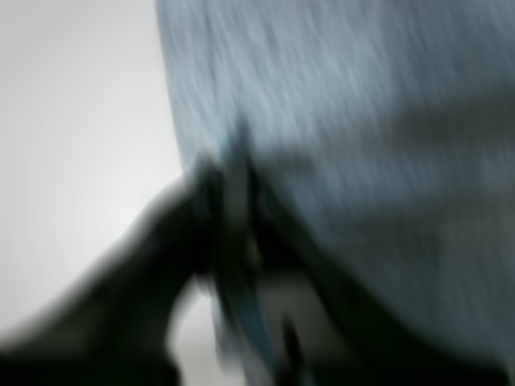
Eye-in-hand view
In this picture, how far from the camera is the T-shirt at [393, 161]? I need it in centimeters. 13.0 cm
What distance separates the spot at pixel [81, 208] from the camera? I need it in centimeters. 15.2 cm
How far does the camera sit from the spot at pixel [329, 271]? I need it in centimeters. 7.3 cm
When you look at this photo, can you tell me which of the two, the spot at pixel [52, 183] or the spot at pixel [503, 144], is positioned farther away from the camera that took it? the spot at pixel [52, 183]
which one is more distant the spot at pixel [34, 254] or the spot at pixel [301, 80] the spot at pixel [34, 254]
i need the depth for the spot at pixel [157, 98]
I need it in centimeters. 14.3 cm
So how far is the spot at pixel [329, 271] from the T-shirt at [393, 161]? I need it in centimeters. 7.7 cm
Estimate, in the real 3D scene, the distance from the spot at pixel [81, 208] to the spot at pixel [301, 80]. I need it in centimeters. 13.1 cm
